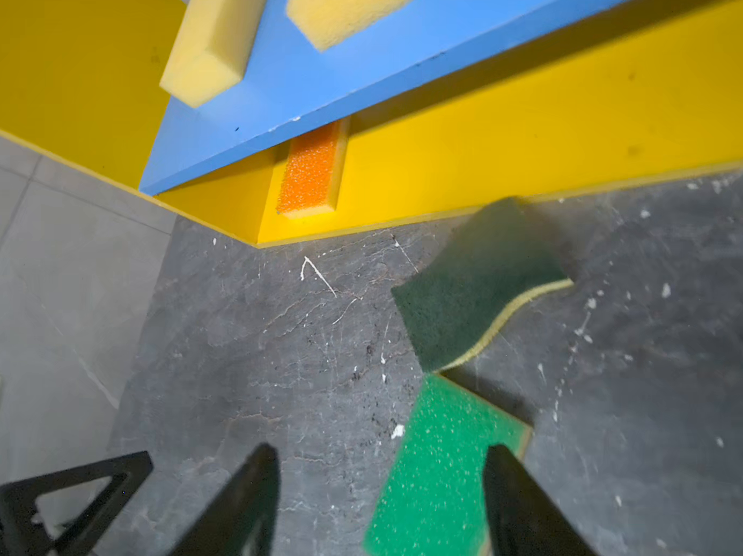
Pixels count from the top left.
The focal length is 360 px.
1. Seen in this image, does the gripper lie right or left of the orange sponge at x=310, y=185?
right
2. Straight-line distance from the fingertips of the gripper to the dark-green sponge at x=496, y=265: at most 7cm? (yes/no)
No.
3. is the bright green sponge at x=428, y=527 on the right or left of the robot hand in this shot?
right
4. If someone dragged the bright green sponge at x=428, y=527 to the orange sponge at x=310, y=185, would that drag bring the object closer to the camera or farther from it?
farther
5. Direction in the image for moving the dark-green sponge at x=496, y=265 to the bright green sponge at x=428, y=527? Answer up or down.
down
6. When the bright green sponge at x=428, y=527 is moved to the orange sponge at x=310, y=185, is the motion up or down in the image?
up
